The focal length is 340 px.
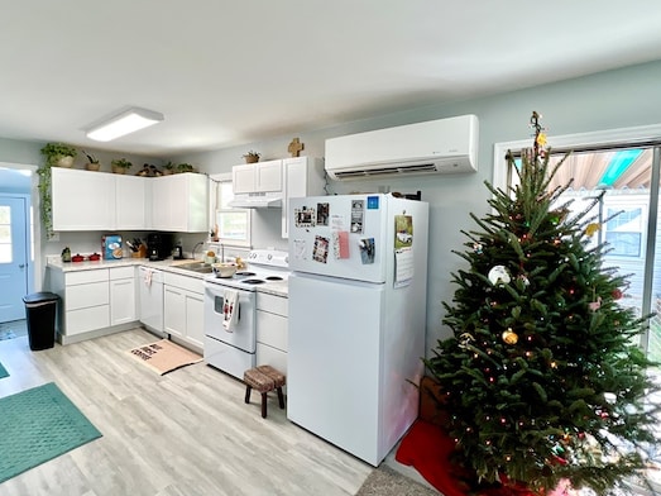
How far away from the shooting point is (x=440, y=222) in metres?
2.78

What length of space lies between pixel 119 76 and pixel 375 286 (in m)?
2.16

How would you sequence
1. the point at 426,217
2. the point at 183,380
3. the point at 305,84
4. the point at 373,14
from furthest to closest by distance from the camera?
the point at 183,380 > the point at 426,217 > the point at 305,84 > the point at 373,14

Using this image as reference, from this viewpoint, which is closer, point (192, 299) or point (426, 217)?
point (426, 217)

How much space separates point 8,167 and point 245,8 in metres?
4.05

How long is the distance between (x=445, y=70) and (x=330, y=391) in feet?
7.32

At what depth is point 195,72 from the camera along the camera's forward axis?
6.90 ft

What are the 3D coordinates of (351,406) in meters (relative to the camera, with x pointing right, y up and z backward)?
(0.13, -1.04, -2.33)

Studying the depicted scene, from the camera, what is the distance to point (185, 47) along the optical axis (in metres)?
1.79

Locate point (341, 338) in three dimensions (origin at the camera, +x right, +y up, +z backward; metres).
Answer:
(0.07, -0.60, -2.33)

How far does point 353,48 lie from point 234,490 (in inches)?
103

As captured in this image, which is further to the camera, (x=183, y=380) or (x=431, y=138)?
(x=183, y=380)

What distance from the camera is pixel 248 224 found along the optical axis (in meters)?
4.11

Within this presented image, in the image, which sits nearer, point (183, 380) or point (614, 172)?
point (614, 172)

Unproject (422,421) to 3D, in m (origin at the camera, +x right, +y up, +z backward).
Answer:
(0.71, -1.35, -2.77)

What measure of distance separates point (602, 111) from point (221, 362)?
11.8 feet

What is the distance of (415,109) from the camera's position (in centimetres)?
280

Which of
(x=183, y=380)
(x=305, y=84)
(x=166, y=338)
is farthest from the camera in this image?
(x=166, y=338)

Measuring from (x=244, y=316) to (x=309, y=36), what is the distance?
90.8 inches

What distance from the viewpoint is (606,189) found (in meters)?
2.32

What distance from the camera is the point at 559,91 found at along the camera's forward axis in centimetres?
227

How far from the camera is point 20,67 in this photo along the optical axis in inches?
77.4

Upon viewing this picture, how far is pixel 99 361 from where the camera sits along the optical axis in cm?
354
